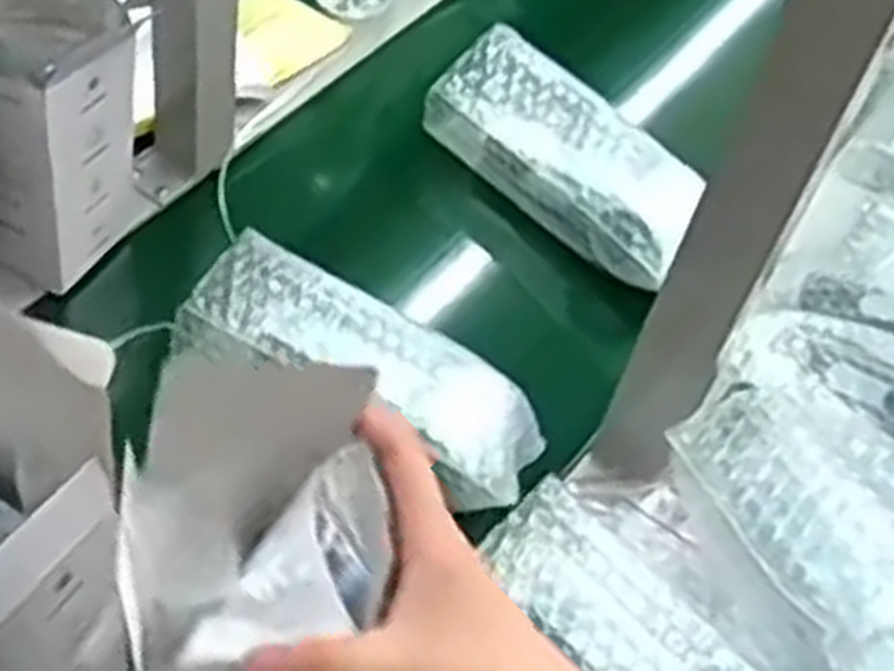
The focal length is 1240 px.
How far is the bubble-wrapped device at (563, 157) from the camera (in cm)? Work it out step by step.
Opposite edges: (450, 66), (680, 246)
Real span ≈ 18.9 cm
Apparent span = √((680 − 450)² + (246 − 66)²) = 292 px
Depth = focal length × real span / apparent span = 1240 × 18.9 / 292 = 80.3 cm
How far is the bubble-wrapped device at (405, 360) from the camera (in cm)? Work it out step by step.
Opposite edges: (196, 282), (528, 466)
Real span ≈ 20.3 cm
Apparent span = √((528 − 196)² + (466 − 282)²) = 380 px
Depth = focal length × real span / apparent span = 1240 × 20.3 / 380 = 66.2 cm
